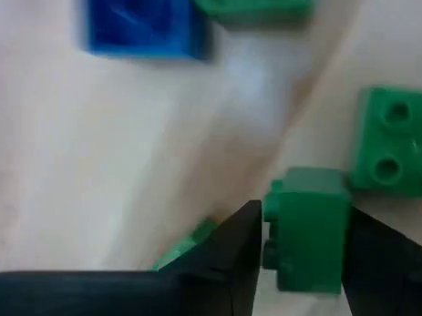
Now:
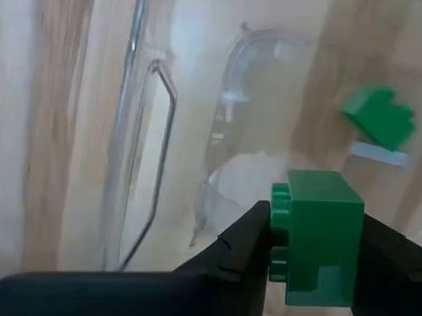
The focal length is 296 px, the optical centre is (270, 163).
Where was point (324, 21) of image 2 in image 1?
out of view
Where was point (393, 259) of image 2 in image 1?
on the gripper
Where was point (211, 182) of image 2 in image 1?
out of view
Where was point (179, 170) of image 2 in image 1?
out of view
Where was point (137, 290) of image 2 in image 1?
on the gripper
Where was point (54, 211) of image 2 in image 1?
out of view
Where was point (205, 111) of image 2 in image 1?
out of view
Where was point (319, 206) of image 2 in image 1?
on the gripper
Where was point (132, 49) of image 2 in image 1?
out of view
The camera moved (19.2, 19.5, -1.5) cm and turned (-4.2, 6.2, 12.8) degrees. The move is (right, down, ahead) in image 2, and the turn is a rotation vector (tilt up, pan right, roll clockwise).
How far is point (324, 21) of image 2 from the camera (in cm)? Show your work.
Match in image 1: out of view, so can't triangulate
Depth by eye ~ 17.8 cm
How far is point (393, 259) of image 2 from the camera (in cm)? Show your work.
Match in image 1: it moves with the camera, so can't triangulate
Depth by eye ~ 6.3 cm
